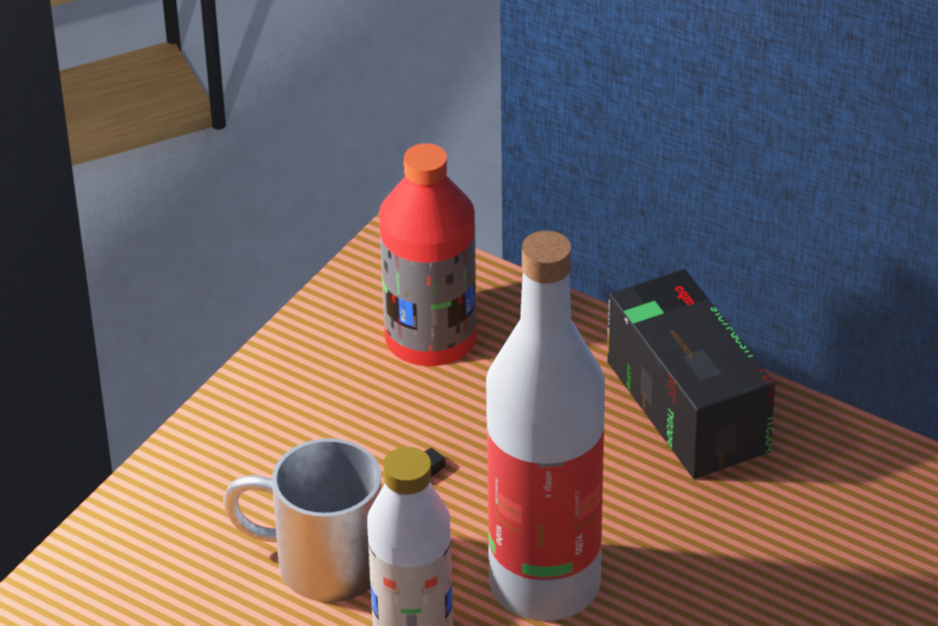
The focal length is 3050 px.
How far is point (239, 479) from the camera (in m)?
2.056
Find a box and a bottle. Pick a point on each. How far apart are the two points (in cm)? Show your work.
Box: pixel (690, 373), depth ≈ 212.8 cm
Bottle: pixel (410, 545), depth ≈ 194.3 cm
Offset in the image plane ≈ 21.9 cm
Depth offset = 212.8 - 194.3 = 18.5 cm
Straight-line distance = sqrt(offset in the image plane^2 + depth offset^2) = sqrt(21.9^2 + 18.5^2) = 28.7 cm
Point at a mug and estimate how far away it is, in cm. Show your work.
Pixel: (317, 517)
Edge pixels: (283, 455), (361, 594)
Apparent size = sqrt((361 - 283)^2 + (594 - 455)^2) = 159 px
Actual size ≈ 10.9 cm
Depth = focal length * actual size / apparent size = 3050 * 10.9 / 159 = 209.1 cm
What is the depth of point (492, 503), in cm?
200.8
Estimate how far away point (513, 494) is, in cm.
198.0
